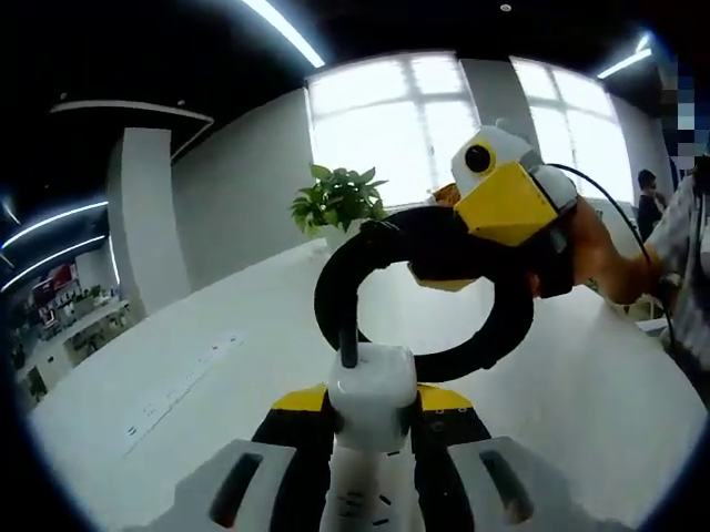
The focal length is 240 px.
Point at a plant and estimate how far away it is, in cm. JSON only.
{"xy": [336, 203], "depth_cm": 77.0}
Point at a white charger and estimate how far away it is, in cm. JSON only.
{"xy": [373, 390], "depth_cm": 8.8}
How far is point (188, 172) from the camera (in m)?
2.479
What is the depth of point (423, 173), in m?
2.034
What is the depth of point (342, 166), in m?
2.153
